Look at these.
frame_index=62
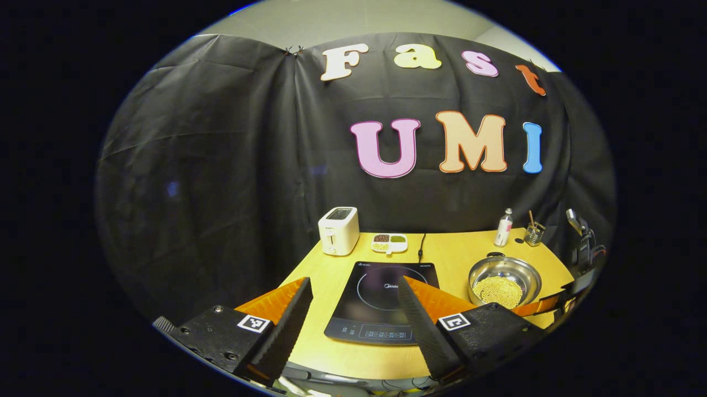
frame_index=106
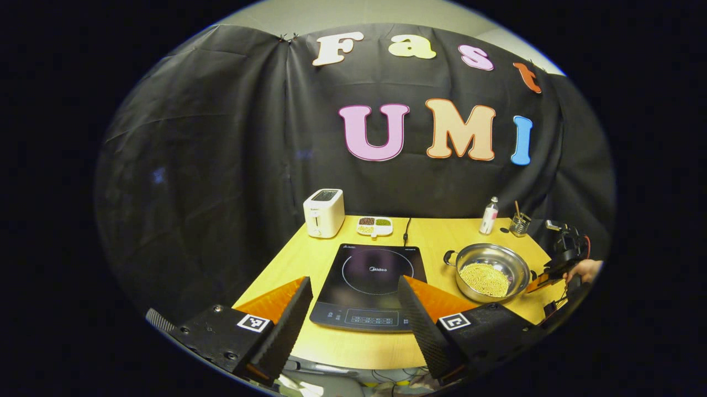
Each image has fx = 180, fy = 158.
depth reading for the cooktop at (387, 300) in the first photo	37.8 cm.
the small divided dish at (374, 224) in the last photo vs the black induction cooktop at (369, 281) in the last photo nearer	The black induction cooktop.
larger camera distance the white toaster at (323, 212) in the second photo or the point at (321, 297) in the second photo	The white toaster at (323, 212) in the second photo.
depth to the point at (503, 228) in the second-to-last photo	51.8 cm.
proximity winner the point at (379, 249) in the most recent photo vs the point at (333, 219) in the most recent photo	The point at (379, 249) in the most recent photo.
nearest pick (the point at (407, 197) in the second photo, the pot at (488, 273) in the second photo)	The pot at (488, 273) in the second photo.
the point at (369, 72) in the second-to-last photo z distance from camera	63.5 cm.
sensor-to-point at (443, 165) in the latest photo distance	68.7 cm.
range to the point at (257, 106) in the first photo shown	60.5 cm.
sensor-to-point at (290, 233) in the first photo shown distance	88.1 cm.
